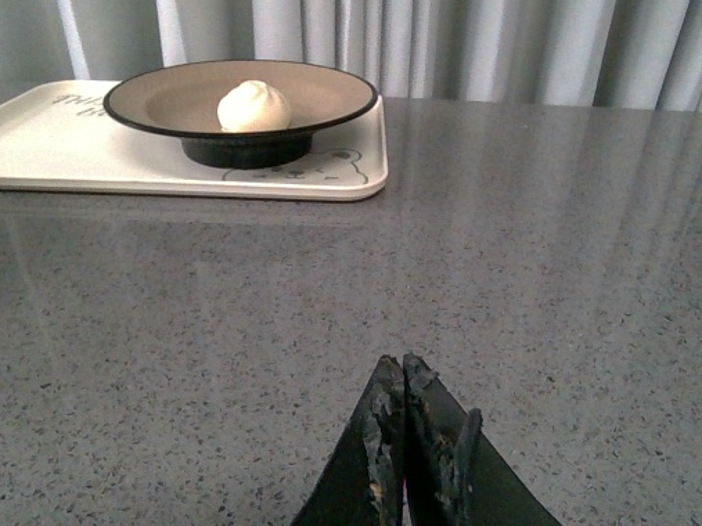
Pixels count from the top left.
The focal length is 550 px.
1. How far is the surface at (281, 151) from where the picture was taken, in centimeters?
It's 44.8 centimeters away.
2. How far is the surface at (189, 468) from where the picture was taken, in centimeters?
It's 20.7 centimeters away.
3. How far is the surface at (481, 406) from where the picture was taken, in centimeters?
It's 23.9 centimeters away.
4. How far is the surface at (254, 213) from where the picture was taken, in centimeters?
It's 38.6 centimeters away.
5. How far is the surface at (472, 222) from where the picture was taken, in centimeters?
It's 38.5 centimeters away.
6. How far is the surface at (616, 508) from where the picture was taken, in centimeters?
It's 19.9 centimeters away.
